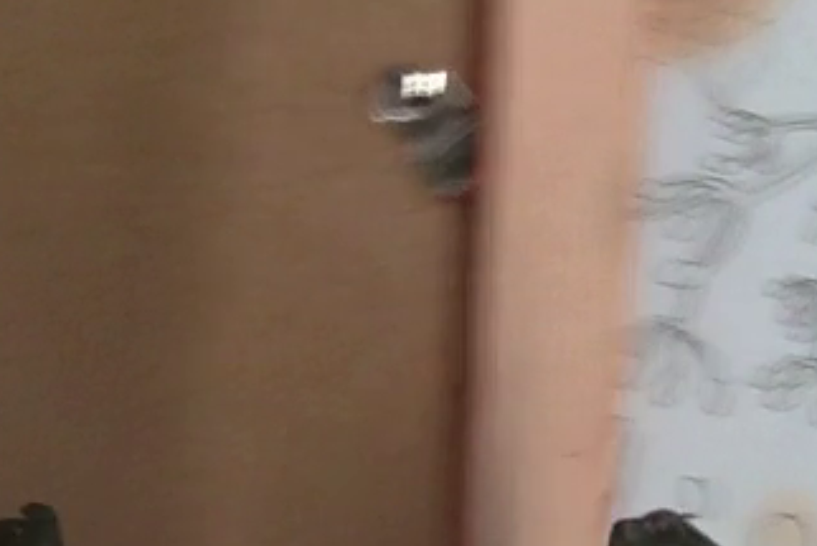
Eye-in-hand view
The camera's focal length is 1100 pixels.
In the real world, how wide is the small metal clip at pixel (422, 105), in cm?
1.3 cm
